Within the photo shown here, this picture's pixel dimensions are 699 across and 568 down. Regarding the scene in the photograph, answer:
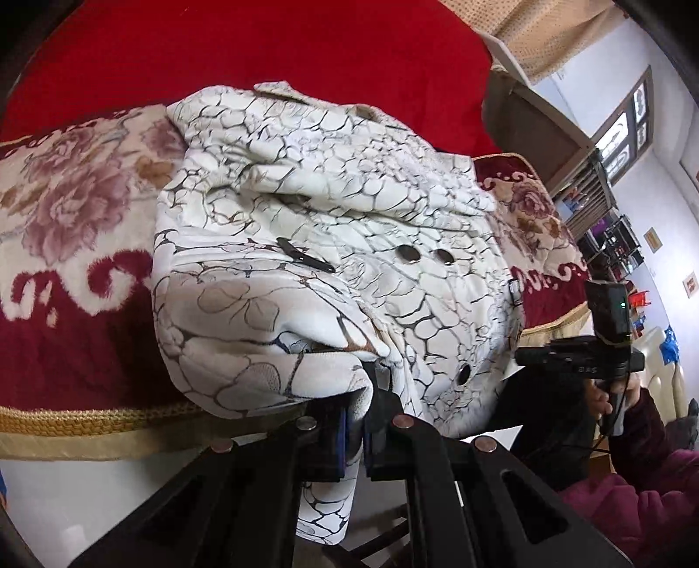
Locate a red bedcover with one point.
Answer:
(262, 57)

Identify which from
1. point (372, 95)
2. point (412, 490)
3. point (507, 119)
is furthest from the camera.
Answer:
point (507, 119)

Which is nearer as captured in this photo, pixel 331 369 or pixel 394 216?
pixel 331 369

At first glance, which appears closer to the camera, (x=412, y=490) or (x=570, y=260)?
(x=412, y=490)

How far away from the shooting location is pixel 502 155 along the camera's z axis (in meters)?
0.641

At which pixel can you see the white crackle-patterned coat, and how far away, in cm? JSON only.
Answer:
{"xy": [332, 245], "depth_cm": 22.2}

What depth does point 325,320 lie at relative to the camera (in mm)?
89

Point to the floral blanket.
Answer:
[74, 210]

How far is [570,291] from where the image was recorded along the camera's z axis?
47.3cm

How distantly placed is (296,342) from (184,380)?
4.8 centimetres

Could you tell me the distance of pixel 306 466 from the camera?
0.211 ft

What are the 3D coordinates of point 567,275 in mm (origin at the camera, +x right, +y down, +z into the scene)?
(538, -55, 492)

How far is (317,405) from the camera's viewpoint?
0.287 ft

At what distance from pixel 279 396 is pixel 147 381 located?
0.105 metres

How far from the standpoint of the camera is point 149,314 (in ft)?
0.446

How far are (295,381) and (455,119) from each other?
0.833 metres

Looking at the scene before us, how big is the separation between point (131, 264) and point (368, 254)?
7.61 inches

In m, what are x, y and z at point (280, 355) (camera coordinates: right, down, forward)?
(-0.022, 0.019, 0.083)

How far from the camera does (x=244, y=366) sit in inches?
3.17

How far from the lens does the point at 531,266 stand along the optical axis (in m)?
0.503
